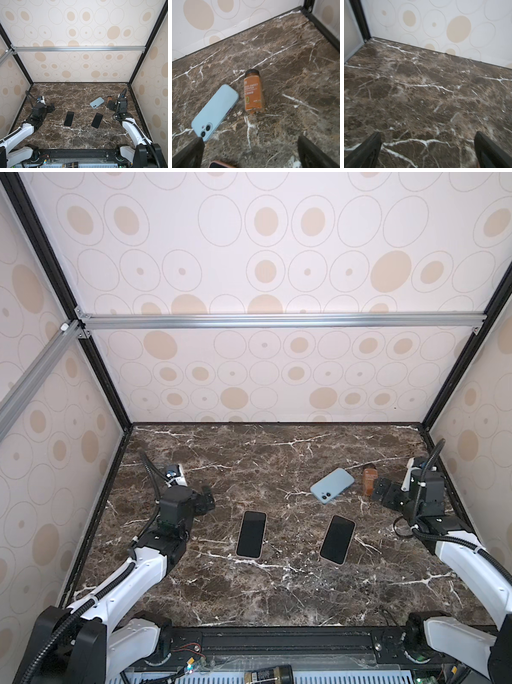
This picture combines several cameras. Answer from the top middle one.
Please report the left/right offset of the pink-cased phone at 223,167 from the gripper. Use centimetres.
5.9cm left
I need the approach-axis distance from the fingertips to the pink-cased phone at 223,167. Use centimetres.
5.3cm
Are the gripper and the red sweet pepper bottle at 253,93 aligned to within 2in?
yes
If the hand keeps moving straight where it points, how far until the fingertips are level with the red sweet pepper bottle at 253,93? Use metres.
0.137m
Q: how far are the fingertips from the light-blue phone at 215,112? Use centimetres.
20.6cm
